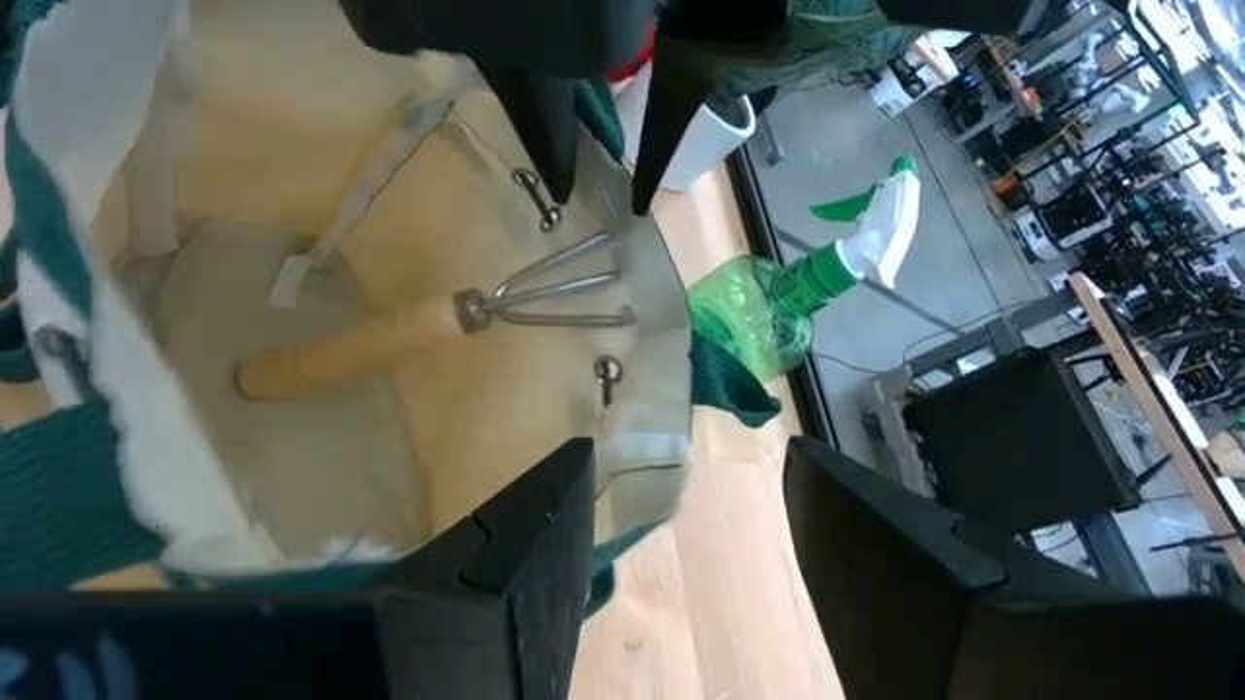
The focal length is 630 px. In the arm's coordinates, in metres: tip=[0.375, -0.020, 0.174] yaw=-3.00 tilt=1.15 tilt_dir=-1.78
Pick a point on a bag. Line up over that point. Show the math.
Bag: pixel (283, 207)
Spot straight below the gripper: (348, 654)
Gap right in the picture ≈ -0.080 m
Gap up in the picture ≈ 0.150 m
Picture right, in the arm's axes = (cos(yaw), sin(yaw)) = (cos(-3.00), sin(-3.00)) = (-0.990, -0.141)
Picture up, in the arm's axes = (-sin(yaw), cos(yaw)) = (0.141, -0.990)
Move = gap right × picture right + gap up × picture up = -0.080 × (-0.990, -0.141) + 0.150 × (0.141, -0.990) = (0.100, -0.137) m
Target = tip + move = (0.375, -0.020) + (0.100, -0.137) = (0.475, -0.157) m
Length of the move = √(0.100² + (-0.137)²) = 0.170 m
Lined up before moving (within 0.02 m)? 0.170 ≥ 0.02, so no
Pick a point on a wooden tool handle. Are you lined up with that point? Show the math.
Wooden tool handle: pixel (296, 368)
Spot straight below the gripper: (348, 654)
Gap right in the picture ≈ -0.051 m
Gap up in the picture ≈ 0.088 m
Picture right, in the arm's axes = (cos(yaw), sin(yaw)) = (cos(-3.00), sin(-3.00)) = (-0.990, -0.141)
Picture up, in the arm's axes = (-sin(yaw), cos(yaw)) = (0.141, -0.990)
Move = gap right × picture right + gap up × picture up = -0.051 × (-0.990, -0.141) + 0.088 × (0.141, -0.990) = (0.063, -0.080) m
Target = tip + move = (0.375, -0.020) + (0.063, -0.080) = (0.438, -0.100) m
Length of the move = √(0.063² + (-0.080)²) = 0.102 m
Lined up (within 0.02 m)? 0.102 ≥ 0.02, so no
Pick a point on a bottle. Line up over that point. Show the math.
Bottle: pixel (759, 298)
Spot straight below the gripper: (348, 654)
Gap right in the picture ≈ 0.182 m
Gap up in the picture ≈ 0.231 m
Picture right, in the arm's axes = (cos(yaw), sin(yaw)) = (cos(-3.00), sin(-3.00)) = (-0.990, -0.141)
Picture up, in the arm's axes = (-sin(yaw), cos(yaw)) = (0.141, -0.990)
Move = gap right × picture right + gap up × picture up = 0.182 × (-0.990, -0.141) + 0.231 × (0.141, -0.990) = (-0.148, -0.254) m
Target = tip + move = (0.375, -0.020) + (-0.148, -0.254) = (0.227, -0.274) m
Length of the move = √((-0.148)² + (-0.254)²) = 0.294 m
Lined up before moving (within 0.02 m)? 0.294 ≥ 0.02, so no
